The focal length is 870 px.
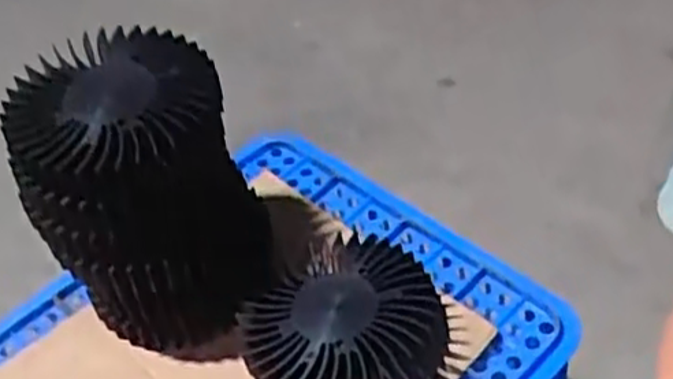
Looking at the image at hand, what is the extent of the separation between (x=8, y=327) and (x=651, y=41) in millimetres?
913

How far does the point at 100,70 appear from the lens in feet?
2.149

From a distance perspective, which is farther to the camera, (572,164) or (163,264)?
(572,164)

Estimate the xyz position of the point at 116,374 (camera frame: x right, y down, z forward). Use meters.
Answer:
(-0.182, 0.154, 0.734)

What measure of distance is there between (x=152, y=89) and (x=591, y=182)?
75.4 cm

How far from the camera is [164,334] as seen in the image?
2.390 ft

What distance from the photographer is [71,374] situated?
0.732 m

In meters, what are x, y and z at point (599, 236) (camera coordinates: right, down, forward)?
(0.345, 0.061, 1.130)

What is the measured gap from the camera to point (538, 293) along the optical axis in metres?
0.738

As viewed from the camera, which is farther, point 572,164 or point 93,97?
point 572,164

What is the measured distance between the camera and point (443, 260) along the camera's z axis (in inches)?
30.94

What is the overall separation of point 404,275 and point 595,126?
61.6 centimetres

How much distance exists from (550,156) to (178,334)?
596 mm

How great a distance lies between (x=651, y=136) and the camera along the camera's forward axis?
1252 mm

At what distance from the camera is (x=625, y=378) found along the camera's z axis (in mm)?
991

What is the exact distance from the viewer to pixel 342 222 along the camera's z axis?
2.655 ft

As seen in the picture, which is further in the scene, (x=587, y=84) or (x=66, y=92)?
(x=587, y=84)

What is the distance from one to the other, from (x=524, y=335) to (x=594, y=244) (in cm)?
43.5

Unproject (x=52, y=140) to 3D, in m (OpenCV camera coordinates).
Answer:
(-0.196, -0.034, 0.617)

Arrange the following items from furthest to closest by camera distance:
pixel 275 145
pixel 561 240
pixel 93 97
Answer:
pixel 561 240, pixel 275 145, pixel 93 97

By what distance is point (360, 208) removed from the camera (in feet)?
2.702

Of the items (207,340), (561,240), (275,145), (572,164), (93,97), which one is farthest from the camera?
(572,164)

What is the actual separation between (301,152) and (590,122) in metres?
0.500
